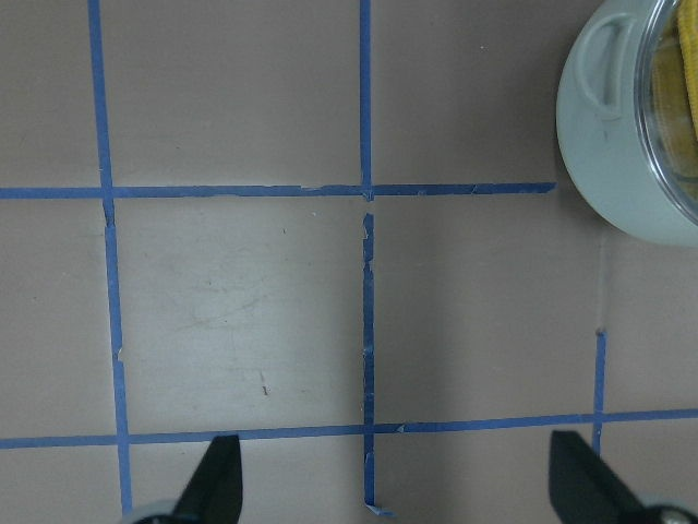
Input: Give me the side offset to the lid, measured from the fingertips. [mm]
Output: The left/right displacement of the lid relative to the tool tip is 258 mm to the right.
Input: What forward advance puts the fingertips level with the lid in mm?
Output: Along the gripper's pointing direction, the lid lies ahead of the fingertips by 291 mm.
